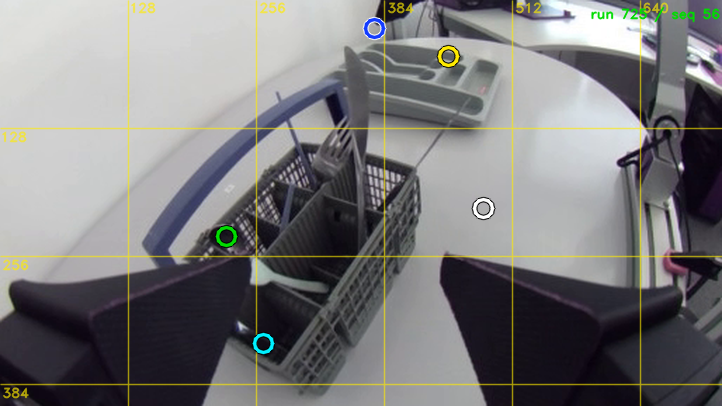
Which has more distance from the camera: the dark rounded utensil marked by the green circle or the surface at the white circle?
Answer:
Looks like the surface at the white circle.
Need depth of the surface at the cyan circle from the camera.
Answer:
I'd say 9.8 in.
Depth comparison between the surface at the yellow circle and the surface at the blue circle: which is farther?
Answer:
It would be the surface at the blue circle.
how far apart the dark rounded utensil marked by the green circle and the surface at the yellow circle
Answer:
About 26.2 in, straight-line.
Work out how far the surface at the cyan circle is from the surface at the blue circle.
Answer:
It comes to 53.1 in.
